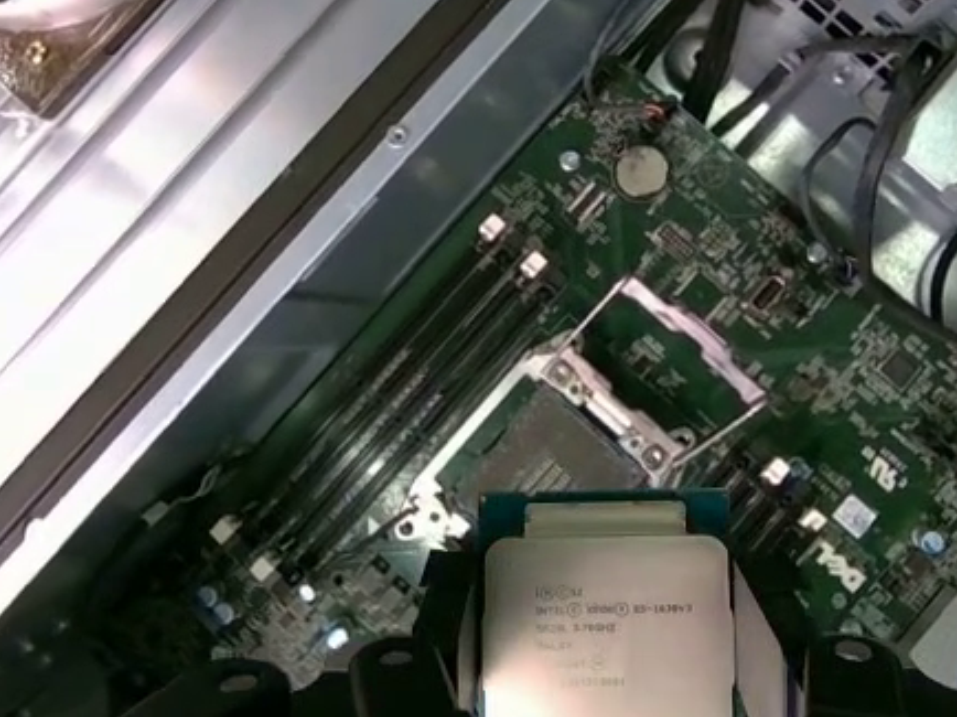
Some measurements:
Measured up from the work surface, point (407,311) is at 23 mm.
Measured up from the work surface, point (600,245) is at 19 mm.
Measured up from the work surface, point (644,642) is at 206 mm.
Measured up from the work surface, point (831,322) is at 16 mm.
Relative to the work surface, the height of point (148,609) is 24 mm.
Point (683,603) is 205 mm above the work surface.
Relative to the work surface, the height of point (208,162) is 0 mm.
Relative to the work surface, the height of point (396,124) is 169 mm.
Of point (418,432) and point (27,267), point (27,267) is lower.
